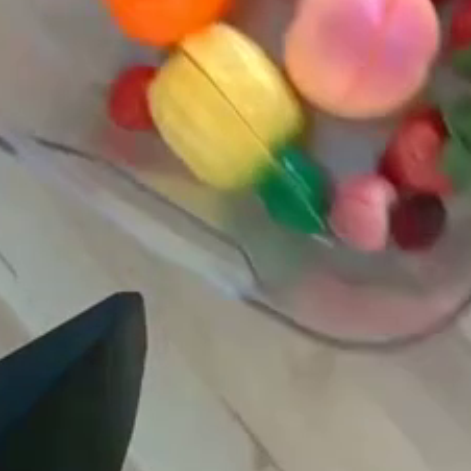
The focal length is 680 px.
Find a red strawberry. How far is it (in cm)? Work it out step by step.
Pixel: (128, 94)
Opposite edges: (130, 128), (132, 67)
Size in pixels = √((132 − 130)² + (128 − 67)²) = 61 px
Real size ≈ 2.2 cm
Depth = focal length × real size / size in pixels = 680 × 2.2 / 61 = 24.5 cm
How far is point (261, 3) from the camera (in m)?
0.270
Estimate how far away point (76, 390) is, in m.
0.077
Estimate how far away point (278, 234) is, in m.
0.269
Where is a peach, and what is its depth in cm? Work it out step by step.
Pixel: (365, 30)
Opposite edges: (293, 12), (430, 65)
Size in pixels = √((430 − 293)² + (65 − 12)²) = 147 px
Real size ≈ 4.9 cm
Depth = focal length × real size / size in pixels = 680 × 4.9 / 147 = 22.7 cm
